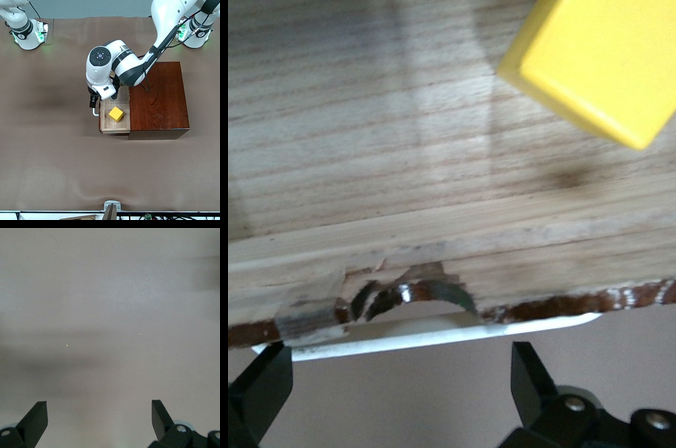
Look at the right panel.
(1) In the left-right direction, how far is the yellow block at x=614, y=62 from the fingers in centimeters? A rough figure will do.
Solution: It's 7 cm right.
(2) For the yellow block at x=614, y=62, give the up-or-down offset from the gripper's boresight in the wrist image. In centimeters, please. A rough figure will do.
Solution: Estimate: 11 cm up.
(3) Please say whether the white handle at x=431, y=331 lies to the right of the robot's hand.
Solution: yes
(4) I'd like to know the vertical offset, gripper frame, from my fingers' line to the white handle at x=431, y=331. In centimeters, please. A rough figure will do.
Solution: 1 cm up relative to the gripper axis.
